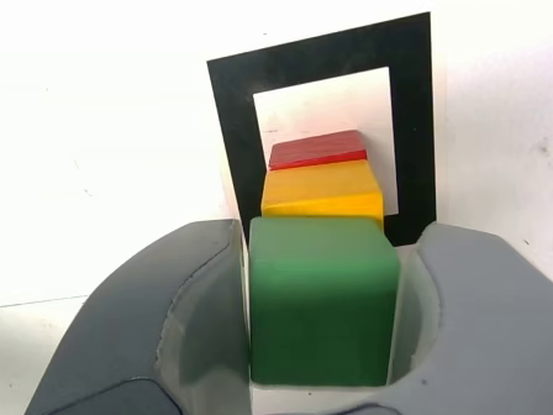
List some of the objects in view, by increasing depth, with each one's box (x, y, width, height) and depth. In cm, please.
- yellow block: [262, 161, 122, 66]; 16.5 cm
- red block: [269, 130, 98, 40]; 20.3 cm

